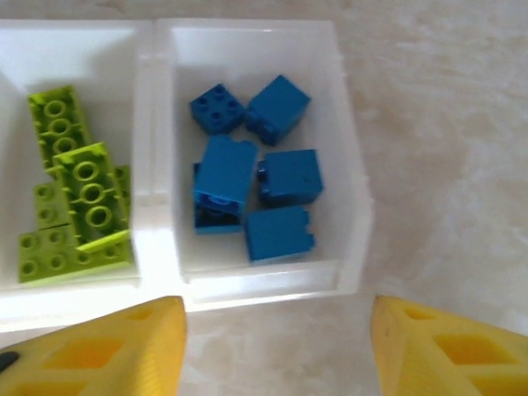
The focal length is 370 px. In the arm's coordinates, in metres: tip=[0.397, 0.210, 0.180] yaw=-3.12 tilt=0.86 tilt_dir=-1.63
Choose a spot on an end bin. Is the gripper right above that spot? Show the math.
End bin: at (259, 283)
Where the gripper would land: (254, 326)
Error right in the image ≈ 0.002 m
Error up in the image ≈ 0.024 m
Image right, in the arm's axes = (cos(yaw), sin(yaw)) = (cos(-3.12), sin(-3.12)) = (-1.000, -0.022)
Image up, in the arm's axes = (-sin(yaw), cos(yaw)) = (0.022, -1.000)
Move = error right × image right + error up × image up = 0.002 × (-1.000, -0.022) + 0.024 × (0.022, -1.000) = (-0.001, -0.024) m
Goal = tip + move = (0.397, 0.210) + (-0.001, -0.024) = (0.396, 0.186) m
Length of the move = √((-0.001)² + (-0.024)²) = 0.024 m
Lined up (within 0.02 m)? 0.024 ≥ 0.02, so no
